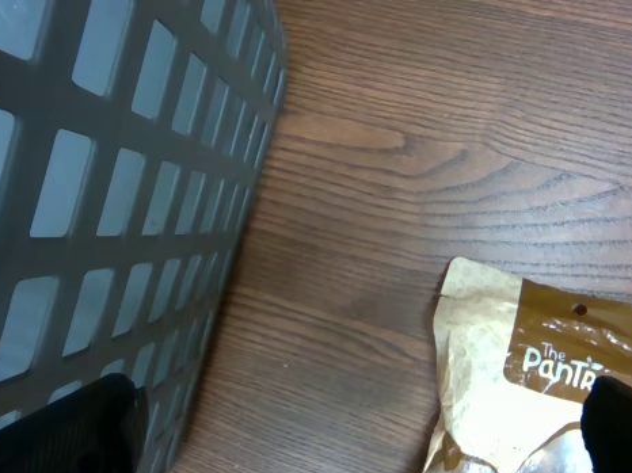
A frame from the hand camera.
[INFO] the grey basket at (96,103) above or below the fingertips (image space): above
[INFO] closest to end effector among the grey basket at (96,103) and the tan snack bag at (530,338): the grey basket
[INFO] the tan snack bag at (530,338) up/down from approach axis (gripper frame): down by 0.079 m
